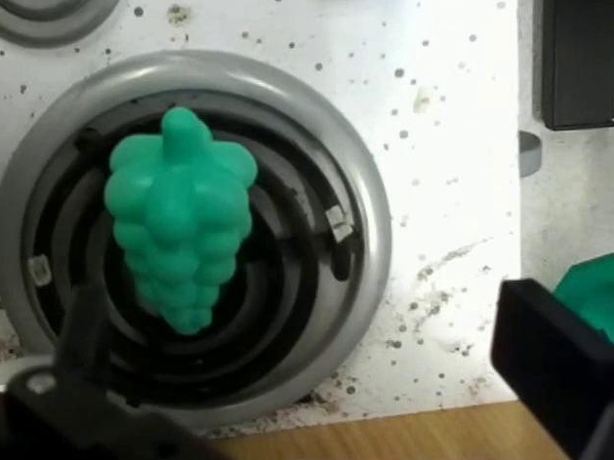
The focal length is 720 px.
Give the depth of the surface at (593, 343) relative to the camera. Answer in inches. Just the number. 5.5
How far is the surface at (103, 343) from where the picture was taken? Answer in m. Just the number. 0.129
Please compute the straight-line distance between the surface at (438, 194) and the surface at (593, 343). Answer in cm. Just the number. 12.1
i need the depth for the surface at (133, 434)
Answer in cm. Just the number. 9.1
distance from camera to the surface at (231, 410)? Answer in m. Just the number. 0.257
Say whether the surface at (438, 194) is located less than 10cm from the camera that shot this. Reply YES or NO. NO
